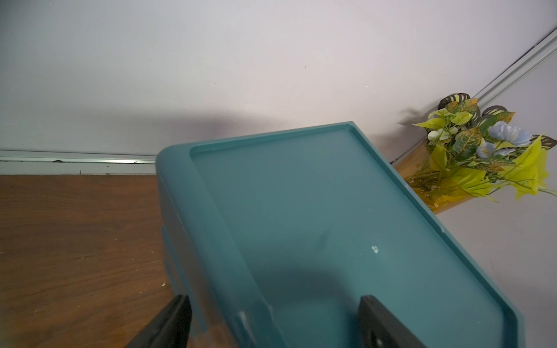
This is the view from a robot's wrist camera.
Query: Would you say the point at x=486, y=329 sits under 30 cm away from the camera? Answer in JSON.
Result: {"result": true}
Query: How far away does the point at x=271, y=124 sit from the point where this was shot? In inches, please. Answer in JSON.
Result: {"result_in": 14.5}
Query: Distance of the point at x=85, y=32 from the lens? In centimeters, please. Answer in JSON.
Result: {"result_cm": 19.5}
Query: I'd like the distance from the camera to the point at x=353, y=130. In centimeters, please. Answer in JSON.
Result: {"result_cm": 20.3}
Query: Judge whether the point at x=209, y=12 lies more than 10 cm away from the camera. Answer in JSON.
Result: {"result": true}
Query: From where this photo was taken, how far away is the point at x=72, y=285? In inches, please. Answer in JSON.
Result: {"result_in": 8.6}
